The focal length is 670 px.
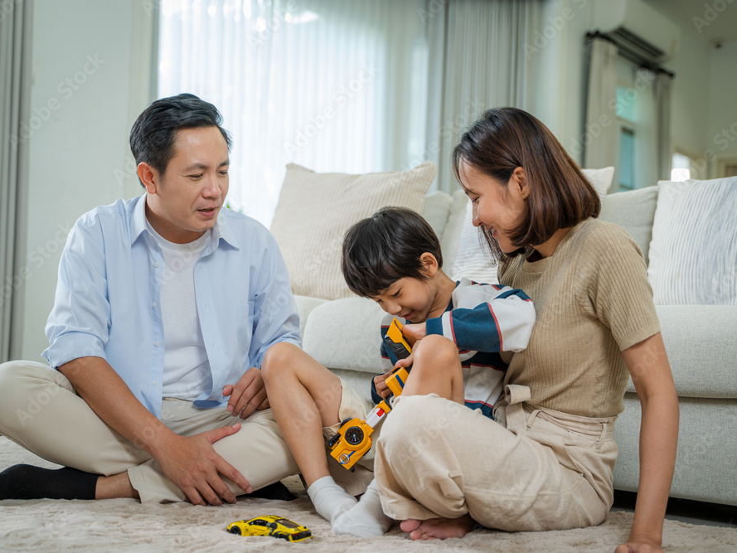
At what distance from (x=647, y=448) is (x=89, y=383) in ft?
3.24

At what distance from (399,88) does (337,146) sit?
2.29 feet

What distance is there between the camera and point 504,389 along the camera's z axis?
1.21m

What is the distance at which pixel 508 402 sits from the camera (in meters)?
1.16

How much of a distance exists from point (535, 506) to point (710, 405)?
58 centimetres

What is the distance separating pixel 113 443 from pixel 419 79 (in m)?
3.64

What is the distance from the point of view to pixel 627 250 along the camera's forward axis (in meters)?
1.05

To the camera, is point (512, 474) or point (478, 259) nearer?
point (512, 474)

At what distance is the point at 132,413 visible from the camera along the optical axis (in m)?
1.25

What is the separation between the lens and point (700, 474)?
1377 mm

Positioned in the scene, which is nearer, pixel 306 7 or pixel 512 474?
pixel 512 474

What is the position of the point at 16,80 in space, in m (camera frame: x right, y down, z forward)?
(-1.39, -0.78, 2.68)

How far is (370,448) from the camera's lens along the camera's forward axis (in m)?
1.30

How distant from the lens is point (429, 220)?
256 centimetres

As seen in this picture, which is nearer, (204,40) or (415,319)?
(415,319)

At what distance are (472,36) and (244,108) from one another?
182 cm

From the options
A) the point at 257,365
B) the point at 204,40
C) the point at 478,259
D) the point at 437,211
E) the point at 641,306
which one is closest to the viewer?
the point at 641,306

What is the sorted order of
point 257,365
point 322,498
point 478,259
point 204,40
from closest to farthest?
point 322,498 < point 257,365 < point 478,259 < point 204,40

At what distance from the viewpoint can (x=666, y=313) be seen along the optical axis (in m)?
1.50

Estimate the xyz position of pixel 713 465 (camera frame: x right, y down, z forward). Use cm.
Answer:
(71, 39, 137)

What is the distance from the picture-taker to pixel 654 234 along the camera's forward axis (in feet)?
6.69

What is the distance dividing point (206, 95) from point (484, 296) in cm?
251

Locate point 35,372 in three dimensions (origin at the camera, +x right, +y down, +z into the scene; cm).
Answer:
(-64, 18, 130)
